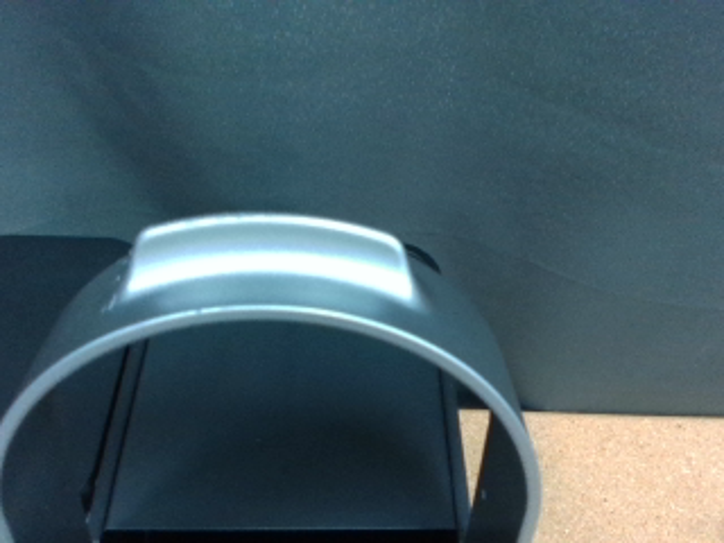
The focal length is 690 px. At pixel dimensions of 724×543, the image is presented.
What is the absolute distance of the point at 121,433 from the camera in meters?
0.23

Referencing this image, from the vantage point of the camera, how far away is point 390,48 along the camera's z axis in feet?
1.11

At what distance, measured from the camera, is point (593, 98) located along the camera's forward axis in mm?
340

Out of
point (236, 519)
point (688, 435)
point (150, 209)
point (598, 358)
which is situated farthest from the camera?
point (688, 435)

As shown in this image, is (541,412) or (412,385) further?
(541,412)

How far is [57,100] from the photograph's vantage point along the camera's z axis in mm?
381

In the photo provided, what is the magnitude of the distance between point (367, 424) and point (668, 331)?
0.31 metres

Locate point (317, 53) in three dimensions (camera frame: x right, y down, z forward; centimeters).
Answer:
(-2.7, -10.5, 33.6)

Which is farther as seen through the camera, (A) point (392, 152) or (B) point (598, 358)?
(B) point (598, 358)

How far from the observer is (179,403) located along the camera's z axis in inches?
9.48

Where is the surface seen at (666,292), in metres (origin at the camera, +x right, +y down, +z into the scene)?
(0.185, 0.014, 0.441)

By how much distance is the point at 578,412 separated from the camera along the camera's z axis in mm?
600

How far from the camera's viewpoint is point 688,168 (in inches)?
14.05

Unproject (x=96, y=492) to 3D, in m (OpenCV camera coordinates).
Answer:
(-0.088, 0.070, 0.221)

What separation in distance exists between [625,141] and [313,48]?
0.16 metres

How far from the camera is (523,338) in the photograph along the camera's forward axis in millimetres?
523

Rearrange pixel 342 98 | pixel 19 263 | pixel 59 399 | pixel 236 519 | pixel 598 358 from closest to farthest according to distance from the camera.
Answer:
pixel 236 519
pixel 59 399
pixel 19 263
pixel 342 98
pixel 598 358

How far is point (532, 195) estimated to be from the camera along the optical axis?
405 millimetres

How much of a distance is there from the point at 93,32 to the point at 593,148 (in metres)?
0.26

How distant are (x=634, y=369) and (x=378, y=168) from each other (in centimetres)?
27.1

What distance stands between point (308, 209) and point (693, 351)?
29.5cm

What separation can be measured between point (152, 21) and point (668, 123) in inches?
9.84

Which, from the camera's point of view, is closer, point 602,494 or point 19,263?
point 19,263
